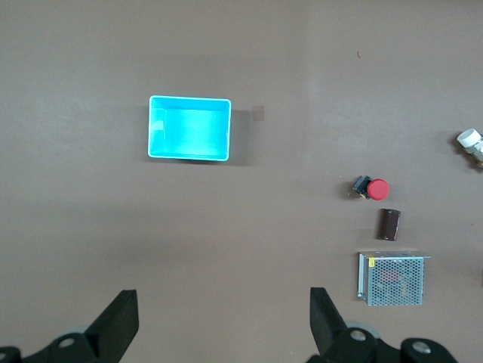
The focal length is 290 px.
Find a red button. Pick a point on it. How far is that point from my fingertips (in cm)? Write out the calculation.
Where the fingertips would meet: pixel (225, 295), depth ≈ 16.4 cm
Red button: pixel (378, 188), depth ≈ 52.7 cm
Ahead = object depth - fingertip depth = 52.7 - 16.4 = 36.3 cm
Right of the fingertips ≈ 25.4 cm
Down from the fingertips ≈ -5.5 cm
Distance = √(ahead² + right² + down²) = √(36.3² + 25.4² + (-5.5)²) = 44.6 cm
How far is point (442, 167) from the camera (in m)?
0.596
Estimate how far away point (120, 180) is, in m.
0.596
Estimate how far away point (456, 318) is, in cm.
62.2
